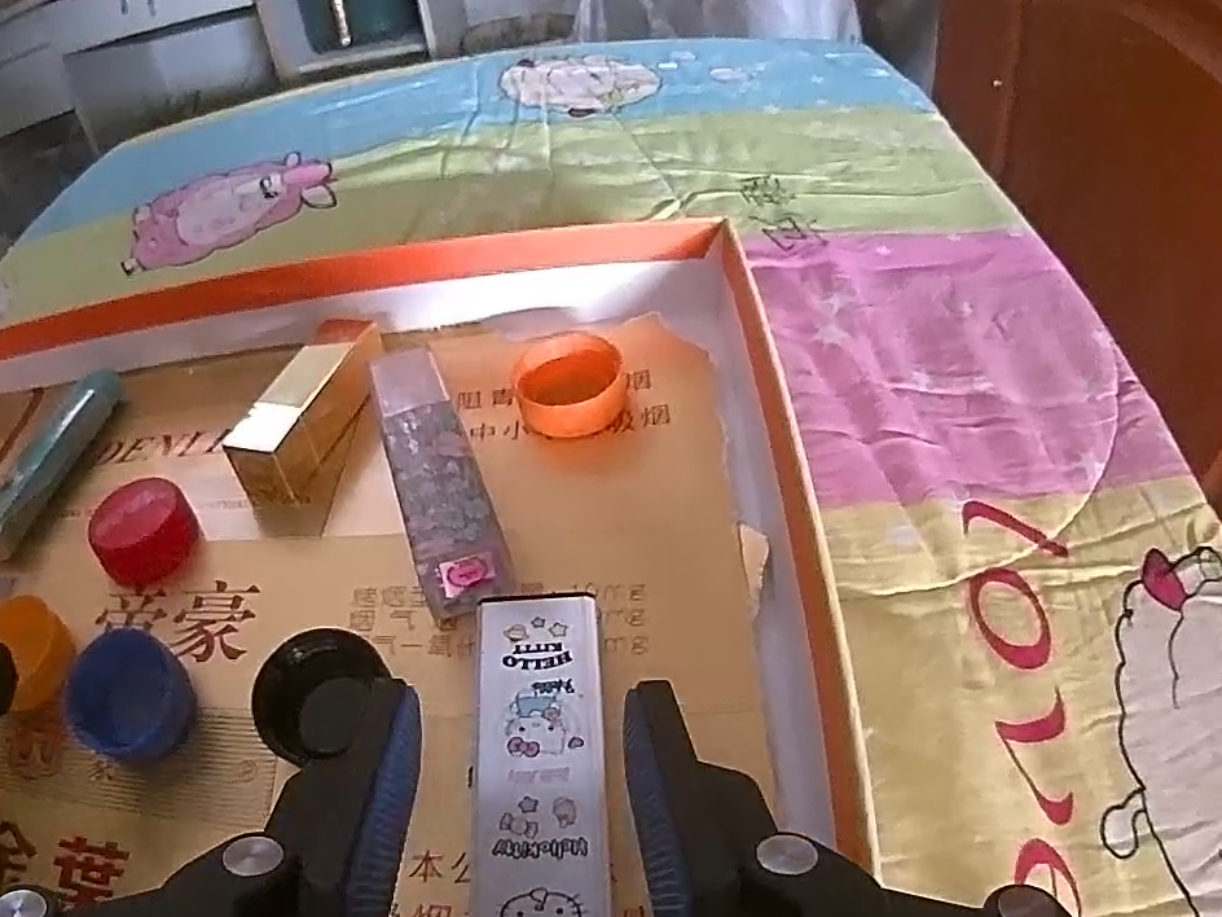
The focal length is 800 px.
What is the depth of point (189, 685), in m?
0.168
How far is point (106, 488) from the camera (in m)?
0.226
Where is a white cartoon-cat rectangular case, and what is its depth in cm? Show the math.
Location: (545, 794)
Edges: (473, 789), (605, 785)
Apparent span = √((605 − 473)² + (789 − 785)²) = 132 px
True span ≈ 2.4 cm
Depth = focal length × true span ÷ apparent span = 800 × 2.4 ÷ 132 = 14.5 cm
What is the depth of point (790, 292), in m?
0.247
